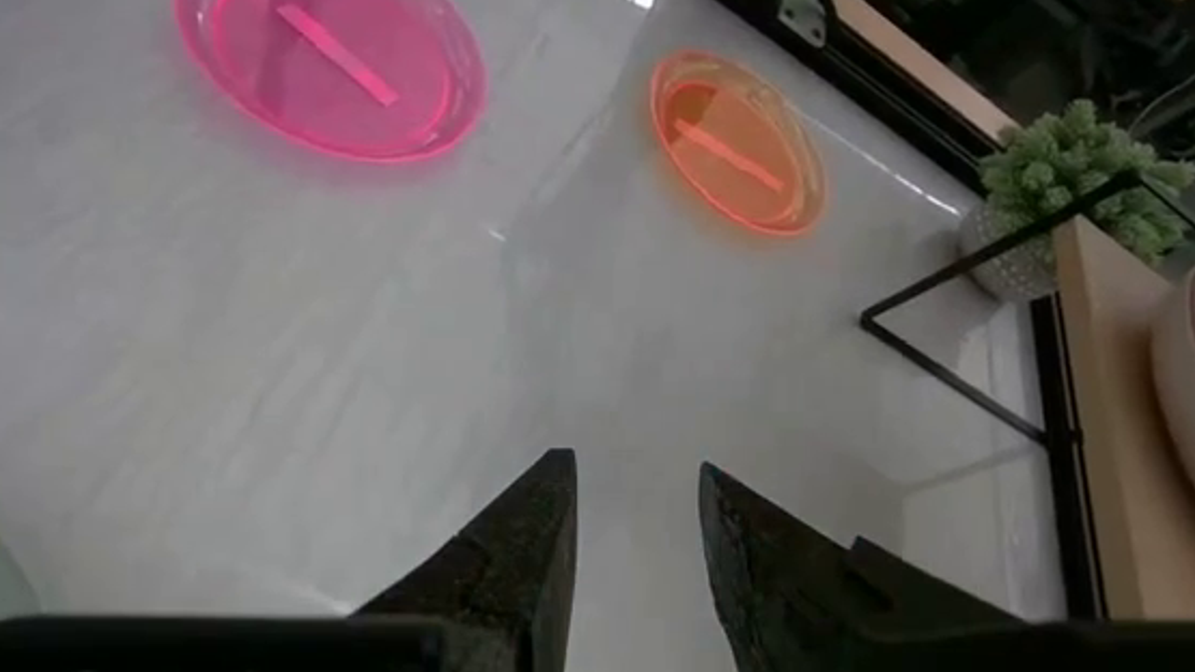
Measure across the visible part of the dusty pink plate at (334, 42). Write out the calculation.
True size ≈ 14.9 cm
Edges: (201, 62), (481, 62)
Size in pixels = 481 - 201 = 280 px
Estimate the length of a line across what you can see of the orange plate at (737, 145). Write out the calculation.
True size ≈ 15.4 cm
Edges: (682, 52), (792, 235)
Size in pixels = √((792 - 682)² + (235 - 52)²) = 214 px
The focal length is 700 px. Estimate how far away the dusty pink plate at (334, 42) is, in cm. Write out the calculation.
Depth = focal length × true size / size in pixels = 700 × 14.9 / 280 = 37.2 cm
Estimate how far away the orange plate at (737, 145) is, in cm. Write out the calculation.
Depth = focal length × true size / size in pixels = 700 × 15.4 / 214 = 50.4 cm
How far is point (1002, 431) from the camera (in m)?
0.50
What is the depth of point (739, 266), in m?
0.44
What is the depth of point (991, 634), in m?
0.04
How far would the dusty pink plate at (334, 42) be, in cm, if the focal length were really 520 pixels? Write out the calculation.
Depth = focal length × true size / size in pixels = 520 × 14.9 / 280 = 27.7 cm
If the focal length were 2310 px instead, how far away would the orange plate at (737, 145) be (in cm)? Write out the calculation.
Depth = focal length × true size / size in pixels = 2310 × 15.4 / 214 = 166.2 cm
